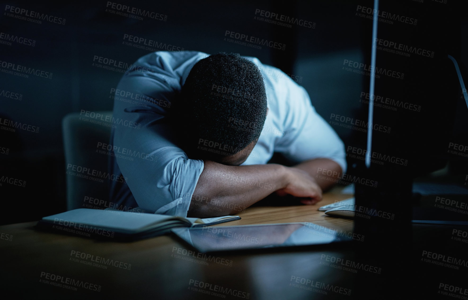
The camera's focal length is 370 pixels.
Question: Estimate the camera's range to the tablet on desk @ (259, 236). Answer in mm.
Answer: approximately 490mm

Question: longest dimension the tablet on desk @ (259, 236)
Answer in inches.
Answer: approximately 9.1in

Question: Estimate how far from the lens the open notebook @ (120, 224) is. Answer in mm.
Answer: approximately 500mm

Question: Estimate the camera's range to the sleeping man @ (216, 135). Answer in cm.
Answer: approximately 63.4cm

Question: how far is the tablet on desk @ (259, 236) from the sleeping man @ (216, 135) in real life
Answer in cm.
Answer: approximately 21.0cm

